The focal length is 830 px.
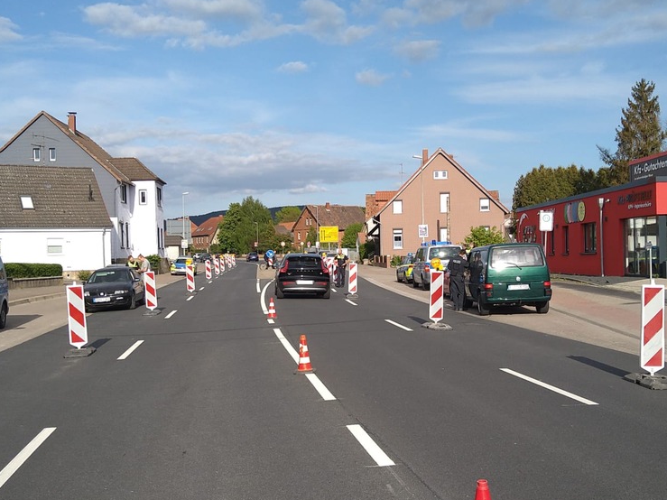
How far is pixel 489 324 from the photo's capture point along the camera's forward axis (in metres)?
19.3

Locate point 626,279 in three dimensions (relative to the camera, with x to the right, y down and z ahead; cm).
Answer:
(1183, 119, 3330)

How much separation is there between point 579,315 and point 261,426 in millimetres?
14607

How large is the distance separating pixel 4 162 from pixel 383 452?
6358 cm

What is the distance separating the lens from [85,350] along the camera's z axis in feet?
48.5

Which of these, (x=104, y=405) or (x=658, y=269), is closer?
(x=104, y=405)

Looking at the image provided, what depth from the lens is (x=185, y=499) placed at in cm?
580

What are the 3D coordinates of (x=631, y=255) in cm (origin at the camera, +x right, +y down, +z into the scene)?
(1219, 25, 3382)

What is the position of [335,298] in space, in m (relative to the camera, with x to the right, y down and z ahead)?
(0.07, 1.81, 31.00)

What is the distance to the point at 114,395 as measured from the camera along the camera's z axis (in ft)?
33.9

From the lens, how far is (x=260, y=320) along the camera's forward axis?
21.1 m

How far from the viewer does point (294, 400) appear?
31.8 ft

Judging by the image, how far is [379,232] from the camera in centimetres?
7931

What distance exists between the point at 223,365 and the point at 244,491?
710 cm

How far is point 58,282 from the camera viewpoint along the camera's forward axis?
45877mm

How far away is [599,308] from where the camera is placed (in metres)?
22.7

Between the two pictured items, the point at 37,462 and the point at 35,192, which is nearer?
the point at 37,462

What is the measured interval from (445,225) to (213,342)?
2403 inches

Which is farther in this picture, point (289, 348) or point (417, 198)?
point (417, 198)

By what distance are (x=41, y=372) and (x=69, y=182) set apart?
45.3 metres

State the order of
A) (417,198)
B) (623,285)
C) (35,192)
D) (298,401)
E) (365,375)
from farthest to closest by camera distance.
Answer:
(417,198) > (35,192) > (623,285) > (365,375) > (298,401)

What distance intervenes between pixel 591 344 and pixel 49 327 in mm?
13318

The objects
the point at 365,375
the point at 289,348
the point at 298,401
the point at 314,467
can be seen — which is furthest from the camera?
the point at 289,348
